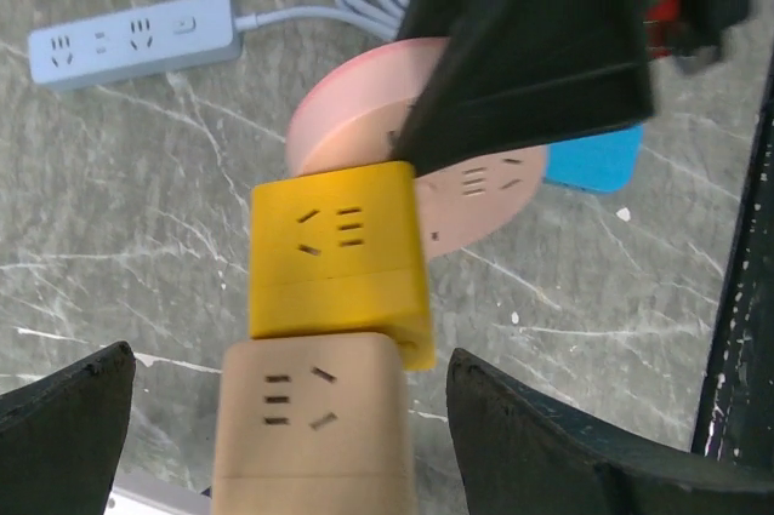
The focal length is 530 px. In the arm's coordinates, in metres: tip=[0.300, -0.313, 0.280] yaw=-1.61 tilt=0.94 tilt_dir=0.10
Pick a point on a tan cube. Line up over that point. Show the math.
Tan cube: at (309, 435)
Where the gripper would land: (297, 353)
Gap right in the image ≈ 0.006 m
Gap up in the image ≈ -0.022 m
Image right, in the arm's axes = (cos(yaw), sin(yaw)) = (cos(-1.61), sin(-1.61)) = (-0.039, -0.999)
Image up, in the arm's axes = (-sin(yaw), cos(yaw)) = (0.999, -0.039)
Move = gap right × image right + gap up × image up = 0.006 × (-0.039, -0.999) + (-0.022) × (0.999, -0.039) = (-0.022, -0.005) m
New position = tip + move = (0.300, -0.313) + (-0.022, -0.005) = (0.278, -0.318) m
Distance to move = √((-0.022)² + (-0.005)²) = 0.023 m
Lined up to begin with (within 0.02 m)? 0.023 ≥ 0.02, so no
